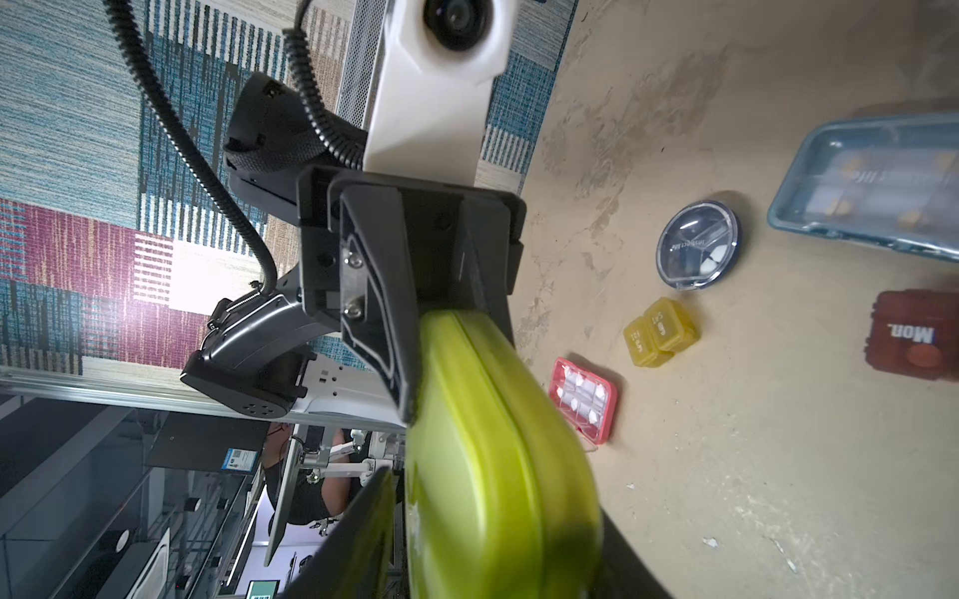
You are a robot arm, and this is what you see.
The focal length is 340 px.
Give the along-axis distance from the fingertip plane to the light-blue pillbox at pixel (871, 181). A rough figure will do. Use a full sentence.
Along where the gripper points, the separation between its tips and the light-blue pillbox at pixel (871, 181) is 14 centimetres.
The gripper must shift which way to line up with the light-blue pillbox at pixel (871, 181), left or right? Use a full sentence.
The light-blue pillbox at pixel (871, 181) lies to the gripper's right.
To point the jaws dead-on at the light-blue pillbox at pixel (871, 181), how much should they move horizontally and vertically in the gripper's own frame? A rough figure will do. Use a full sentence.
The in-plane displacement from the gripper axis to the light-blue pillbox at pixel (871, 181) amounts to 23 centimetres to the right and 6 centimetres up.
